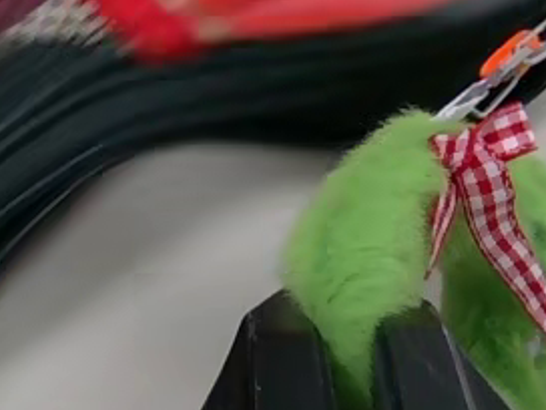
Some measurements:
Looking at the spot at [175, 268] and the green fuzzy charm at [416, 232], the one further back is the spot at [175, 268].
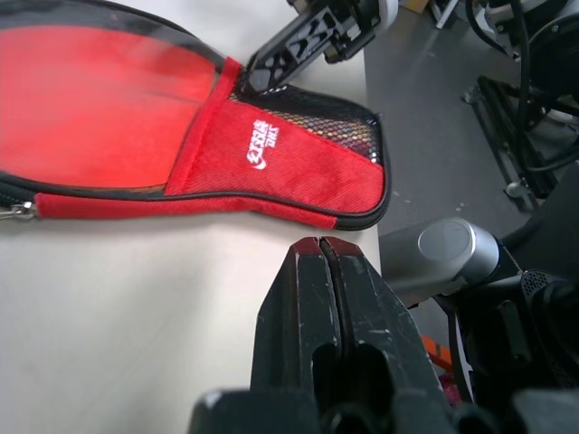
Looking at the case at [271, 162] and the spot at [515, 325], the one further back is the spot at [515, 325].
